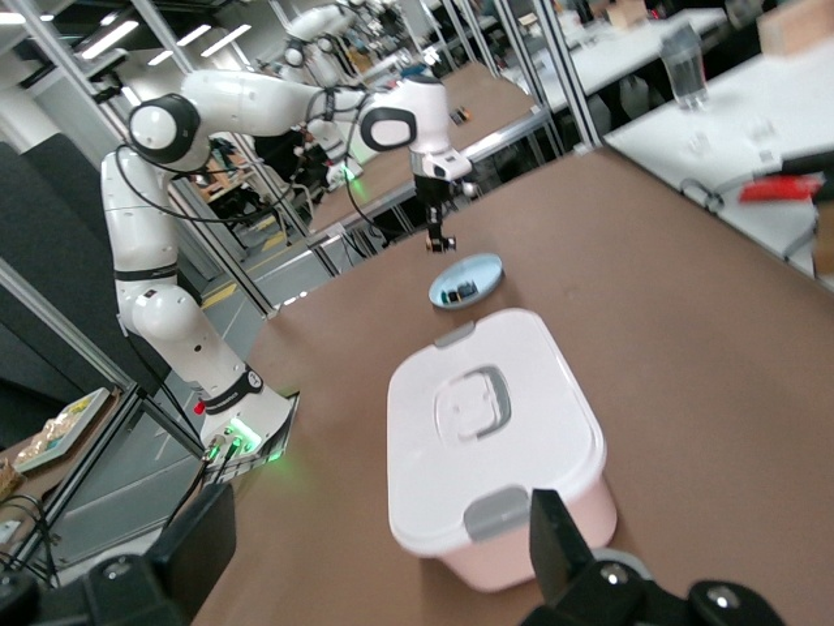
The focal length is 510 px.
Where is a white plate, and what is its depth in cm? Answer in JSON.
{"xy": [482, 270], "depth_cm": 115.6}
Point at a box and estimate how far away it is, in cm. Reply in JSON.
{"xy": [493, 423], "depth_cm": 55.5}
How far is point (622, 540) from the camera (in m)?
0.548
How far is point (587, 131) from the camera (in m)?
1.433
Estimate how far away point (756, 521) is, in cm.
49.7
